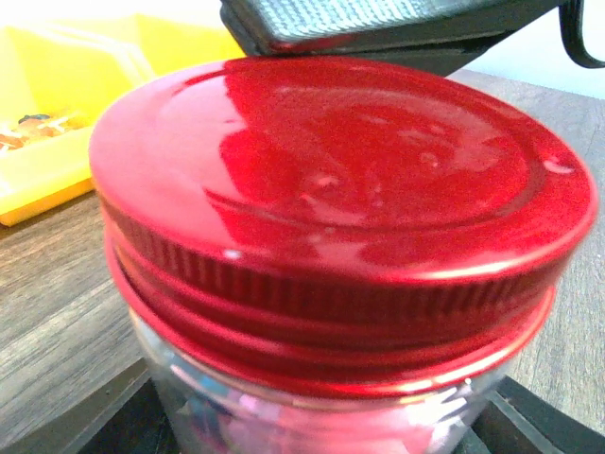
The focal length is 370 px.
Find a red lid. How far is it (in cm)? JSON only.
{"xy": [333, 226], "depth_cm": 4.4}
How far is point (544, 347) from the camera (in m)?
0.167
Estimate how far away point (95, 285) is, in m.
0.177
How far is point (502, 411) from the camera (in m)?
0.062
